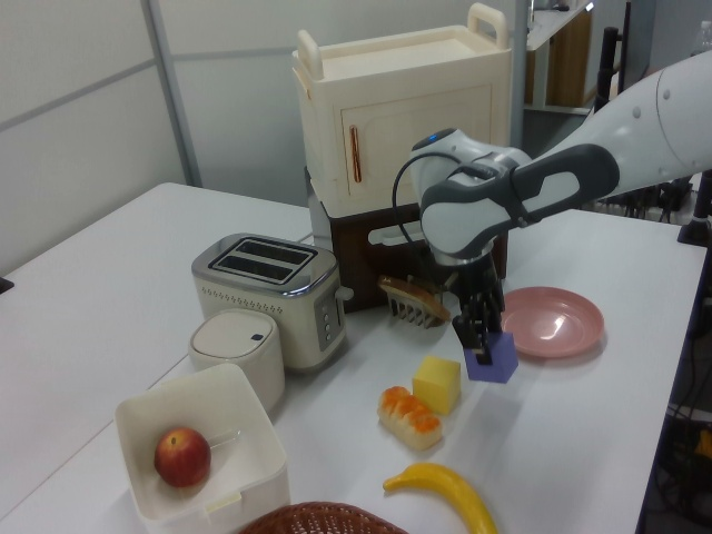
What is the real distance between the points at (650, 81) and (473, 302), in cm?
41.1
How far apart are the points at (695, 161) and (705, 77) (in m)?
0.079
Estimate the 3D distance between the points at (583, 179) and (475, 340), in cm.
35.8
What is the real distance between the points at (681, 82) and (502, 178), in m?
0.196
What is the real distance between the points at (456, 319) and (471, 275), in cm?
6.8
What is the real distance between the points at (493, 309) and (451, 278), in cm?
10.4
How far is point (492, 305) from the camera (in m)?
1.027
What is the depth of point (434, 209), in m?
0.804
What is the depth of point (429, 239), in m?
0.829
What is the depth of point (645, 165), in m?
0.665
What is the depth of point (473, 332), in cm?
97.3
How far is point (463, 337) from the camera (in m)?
0.985
